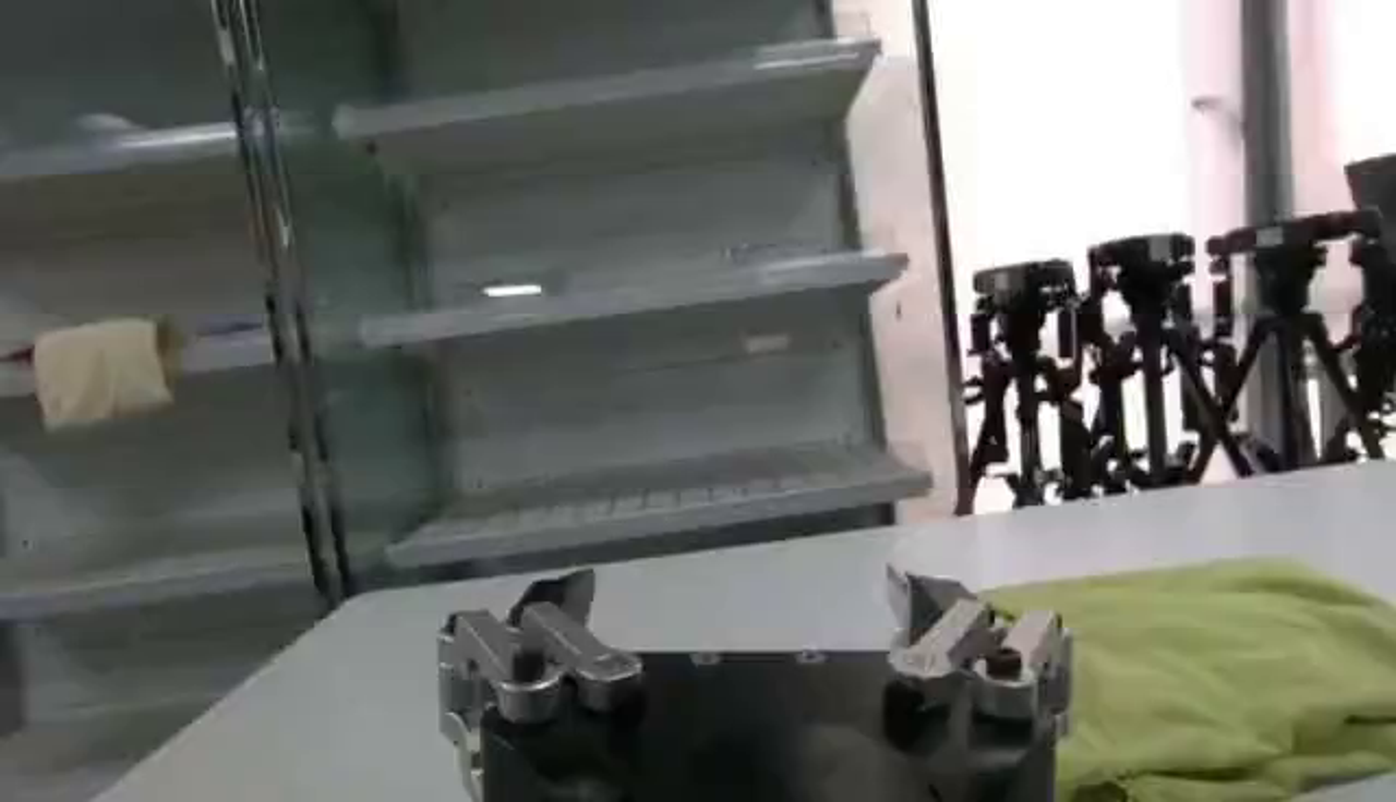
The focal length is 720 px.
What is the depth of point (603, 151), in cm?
144.4
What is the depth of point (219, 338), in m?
1.16
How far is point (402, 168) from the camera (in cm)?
137.9
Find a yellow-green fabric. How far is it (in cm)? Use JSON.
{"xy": [1233, 705], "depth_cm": 34.9}
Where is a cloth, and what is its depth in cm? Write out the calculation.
Location: (99, 360)
Endpoints: (35, 384), (164, 361)
Size in pixels = √((164 − 35)² + (384 − 361)²) = 131 px
Physical size ≈ 19.9 cm
Depth = focal length × physical size / size in pixels = 720 × 19.9 / 131 = 109.4 cm
